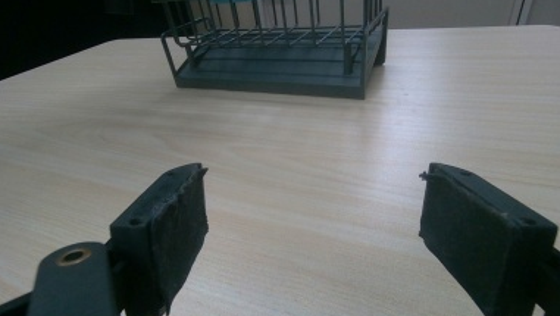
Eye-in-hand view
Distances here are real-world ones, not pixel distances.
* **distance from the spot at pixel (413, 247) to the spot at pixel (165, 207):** 5.1 inches.
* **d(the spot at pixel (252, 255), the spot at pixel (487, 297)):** 4.6 inches.
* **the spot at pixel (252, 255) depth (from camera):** 6.6 inches.
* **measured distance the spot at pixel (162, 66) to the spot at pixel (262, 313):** 16.1 inches.
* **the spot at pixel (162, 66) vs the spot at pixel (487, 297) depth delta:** 15.3 inches.
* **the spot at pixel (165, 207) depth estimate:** 2.9 inches.
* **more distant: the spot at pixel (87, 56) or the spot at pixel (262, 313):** The spot at pixel (87, 56).
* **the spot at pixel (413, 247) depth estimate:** 6.2 inches.
